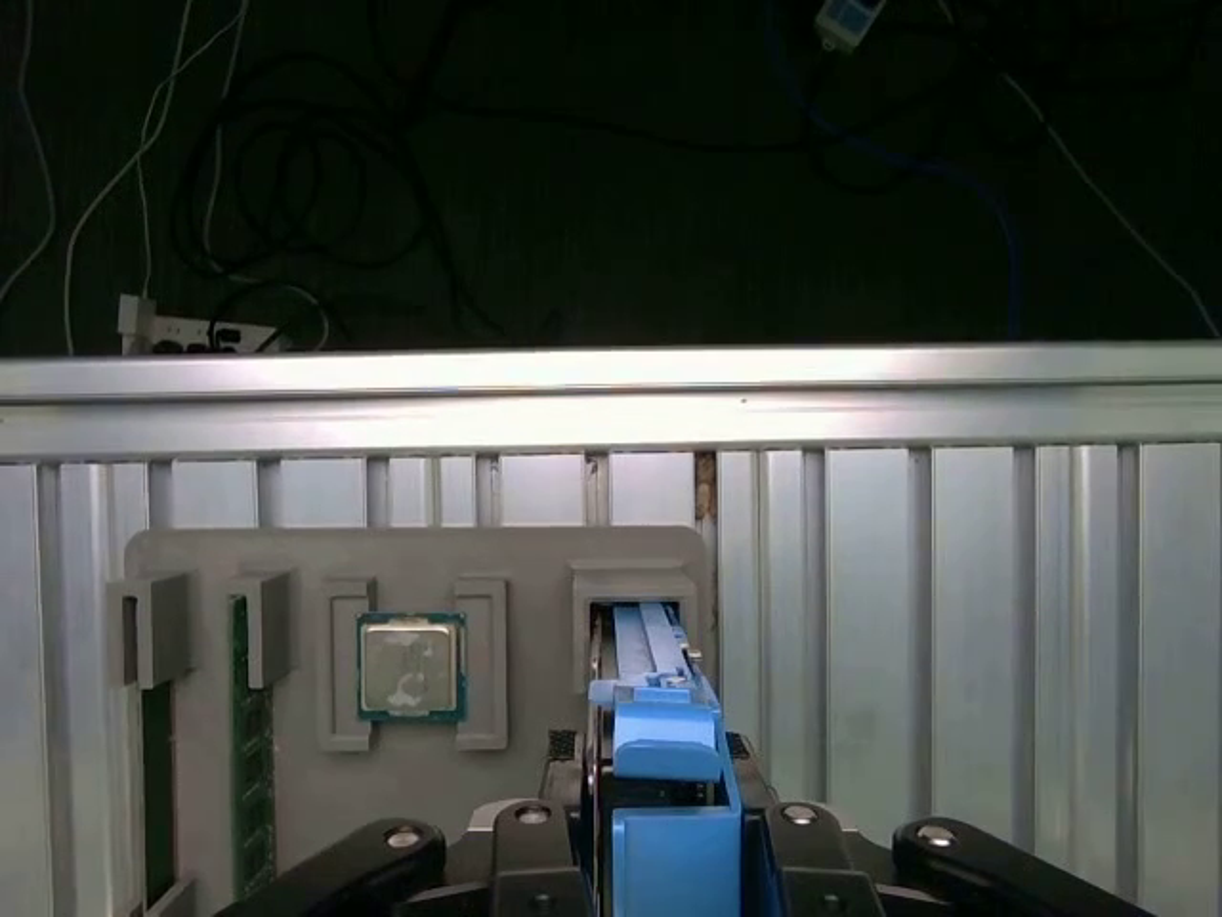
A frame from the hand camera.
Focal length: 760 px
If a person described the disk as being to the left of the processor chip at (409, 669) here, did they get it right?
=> no
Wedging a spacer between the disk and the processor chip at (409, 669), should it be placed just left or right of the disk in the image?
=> left
